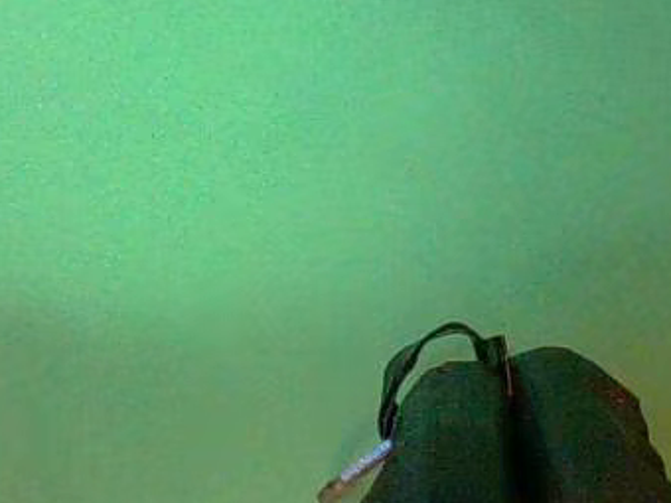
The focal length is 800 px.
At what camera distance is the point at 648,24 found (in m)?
0.09

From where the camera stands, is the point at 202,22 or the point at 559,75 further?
the point at 202,22

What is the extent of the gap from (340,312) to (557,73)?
0.06 m

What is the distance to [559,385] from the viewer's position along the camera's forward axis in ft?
0.27

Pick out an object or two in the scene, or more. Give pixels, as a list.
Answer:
- small pale key [356, 472]

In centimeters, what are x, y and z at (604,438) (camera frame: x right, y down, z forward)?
(2.5, 1.7, 7.0)

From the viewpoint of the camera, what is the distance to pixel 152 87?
149mm

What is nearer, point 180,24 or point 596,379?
point 596,379

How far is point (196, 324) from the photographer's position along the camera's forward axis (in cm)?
16.5

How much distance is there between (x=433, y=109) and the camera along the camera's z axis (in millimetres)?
111

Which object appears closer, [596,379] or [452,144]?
[596,379]

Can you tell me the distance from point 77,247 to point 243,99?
68mm

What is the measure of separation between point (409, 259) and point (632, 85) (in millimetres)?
43

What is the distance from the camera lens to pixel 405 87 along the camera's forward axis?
11.3cm

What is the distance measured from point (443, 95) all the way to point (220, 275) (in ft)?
0.21

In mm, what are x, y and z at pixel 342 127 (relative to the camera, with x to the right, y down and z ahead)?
(1, -19, 123)

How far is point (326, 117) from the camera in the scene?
12.4 centimetres

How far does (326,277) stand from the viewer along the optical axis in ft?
0.44
